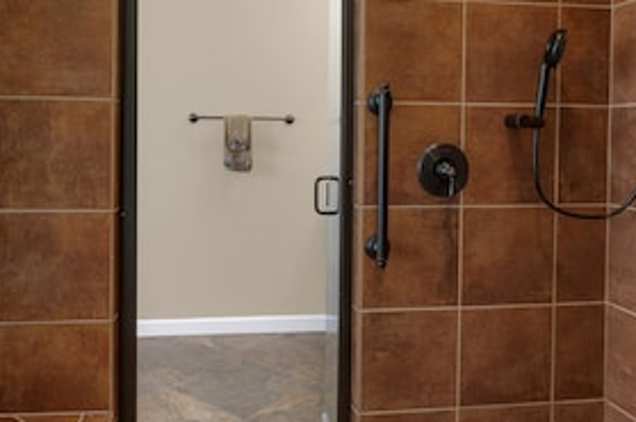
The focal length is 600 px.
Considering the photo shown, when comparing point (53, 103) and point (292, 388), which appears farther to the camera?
point (292, 388)

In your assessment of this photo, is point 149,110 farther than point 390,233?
Yes

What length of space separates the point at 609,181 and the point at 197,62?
2.13 meters

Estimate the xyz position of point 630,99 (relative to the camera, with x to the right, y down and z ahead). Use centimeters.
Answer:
(81, -30, 157)

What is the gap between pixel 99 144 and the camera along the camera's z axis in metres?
1.41

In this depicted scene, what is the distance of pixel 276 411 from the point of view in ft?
7.65

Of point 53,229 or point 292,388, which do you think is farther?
point 292,388

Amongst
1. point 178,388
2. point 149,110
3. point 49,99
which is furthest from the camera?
point 149,110

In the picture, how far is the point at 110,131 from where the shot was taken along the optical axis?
4.63 ft

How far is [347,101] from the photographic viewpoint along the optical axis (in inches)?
61.1

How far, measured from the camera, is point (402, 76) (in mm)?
1511

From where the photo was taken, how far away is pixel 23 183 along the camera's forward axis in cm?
140

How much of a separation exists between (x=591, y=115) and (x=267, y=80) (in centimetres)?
186

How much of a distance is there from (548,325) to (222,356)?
1673 mm

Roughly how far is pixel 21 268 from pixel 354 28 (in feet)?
3.35

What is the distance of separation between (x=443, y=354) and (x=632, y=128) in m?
0.77

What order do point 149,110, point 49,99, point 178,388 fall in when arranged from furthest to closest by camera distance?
1. point 149,110
2. point 178,388
3. point 49,99

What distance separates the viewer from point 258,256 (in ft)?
10.6

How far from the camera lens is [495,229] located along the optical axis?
5.29 ft

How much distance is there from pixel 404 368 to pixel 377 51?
82 centimetres

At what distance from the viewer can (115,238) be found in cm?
146

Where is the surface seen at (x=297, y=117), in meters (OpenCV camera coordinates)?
(-0.12, -0.52, 3.17)

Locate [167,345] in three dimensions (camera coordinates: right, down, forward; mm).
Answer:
(-766, 658, 3041)
